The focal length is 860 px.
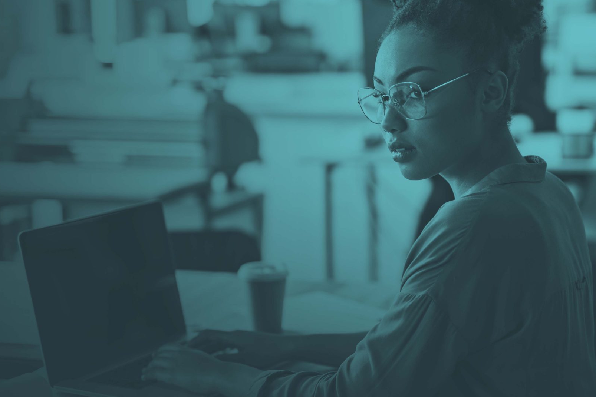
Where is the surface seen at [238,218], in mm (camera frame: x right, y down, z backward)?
(-353, 119, -5108)

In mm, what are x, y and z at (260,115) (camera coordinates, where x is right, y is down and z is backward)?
(-326, -714, -7413)

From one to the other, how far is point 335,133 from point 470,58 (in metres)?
5.99

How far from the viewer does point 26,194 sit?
2908 millimetres

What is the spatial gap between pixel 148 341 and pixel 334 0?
8.13 metres

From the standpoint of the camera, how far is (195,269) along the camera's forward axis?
2.10 metres

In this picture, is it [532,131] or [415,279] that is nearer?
[415,279]

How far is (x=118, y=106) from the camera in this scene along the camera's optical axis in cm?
567

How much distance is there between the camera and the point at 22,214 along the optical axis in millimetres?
3802

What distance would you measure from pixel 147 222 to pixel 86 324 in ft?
0.74

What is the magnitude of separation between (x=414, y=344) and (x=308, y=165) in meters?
5.20

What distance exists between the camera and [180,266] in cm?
209

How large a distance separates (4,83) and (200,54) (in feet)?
11.4

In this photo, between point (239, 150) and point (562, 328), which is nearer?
point (562, 328)

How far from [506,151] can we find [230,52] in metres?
8.02

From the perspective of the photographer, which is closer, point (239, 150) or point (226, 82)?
point (239, 150)

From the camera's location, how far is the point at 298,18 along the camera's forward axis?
8.98 meters

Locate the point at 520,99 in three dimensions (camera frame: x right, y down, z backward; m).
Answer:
(0.78, -0.35, -3.13)

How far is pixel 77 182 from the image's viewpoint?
302 cm

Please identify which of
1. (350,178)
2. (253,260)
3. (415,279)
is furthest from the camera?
(350,178)

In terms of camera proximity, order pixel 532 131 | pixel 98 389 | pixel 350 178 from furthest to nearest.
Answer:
pixel 350 178
pixel 532 131
pixel 98 389

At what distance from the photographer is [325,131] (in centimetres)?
707

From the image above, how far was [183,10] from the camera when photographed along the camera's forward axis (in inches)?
302
